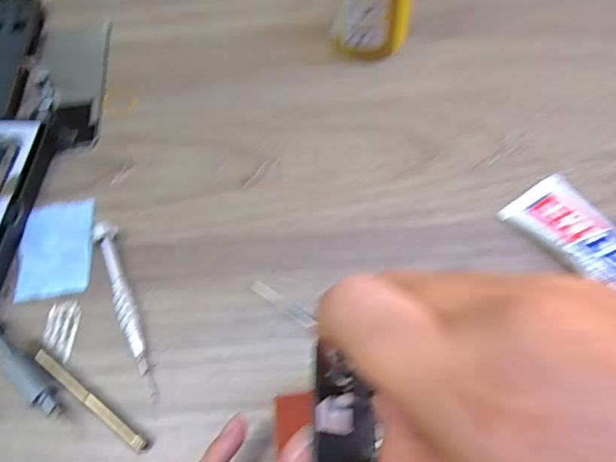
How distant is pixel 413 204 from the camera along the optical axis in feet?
1.098

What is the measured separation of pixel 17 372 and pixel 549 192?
370 mm

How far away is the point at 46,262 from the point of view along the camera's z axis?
12.69 inches

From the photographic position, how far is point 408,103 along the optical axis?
370mm

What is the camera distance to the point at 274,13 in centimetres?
43.4

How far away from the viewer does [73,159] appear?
364mm

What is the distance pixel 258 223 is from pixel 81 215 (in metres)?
0.136

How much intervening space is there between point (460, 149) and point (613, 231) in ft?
0.375

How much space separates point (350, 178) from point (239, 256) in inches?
4.02

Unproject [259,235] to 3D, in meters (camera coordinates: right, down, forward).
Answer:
(-0.035, 0.004, 0.330)

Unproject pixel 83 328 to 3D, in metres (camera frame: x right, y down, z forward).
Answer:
(-0.154, 0.067, 0.307)

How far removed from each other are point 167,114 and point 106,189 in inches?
3.33

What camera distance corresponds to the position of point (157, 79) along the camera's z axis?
1.320 feet

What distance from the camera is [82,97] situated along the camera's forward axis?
1.391 ft

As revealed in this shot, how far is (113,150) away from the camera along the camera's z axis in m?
0.369

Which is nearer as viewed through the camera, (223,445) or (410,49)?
(223,445)

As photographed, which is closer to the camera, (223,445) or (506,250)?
(223,445)

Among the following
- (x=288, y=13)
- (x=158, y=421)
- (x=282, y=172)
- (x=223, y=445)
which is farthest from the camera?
(x=288, y=13)

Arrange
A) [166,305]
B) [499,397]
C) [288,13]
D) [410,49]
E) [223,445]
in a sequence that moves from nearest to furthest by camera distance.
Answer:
1. [499,397]
2. [223,445]
3. [166,305]
4. [410,49]
5. [288,13]

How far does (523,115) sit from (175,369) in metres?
0.313

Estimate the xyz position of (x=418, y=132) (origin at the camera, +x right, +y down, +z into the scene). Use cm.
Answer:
(8.6, -7.7, 35.9)

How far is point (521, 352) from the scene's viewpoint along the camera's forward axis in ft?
0.359

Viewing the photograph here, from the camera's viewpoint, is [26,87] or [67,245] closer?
[67,245]
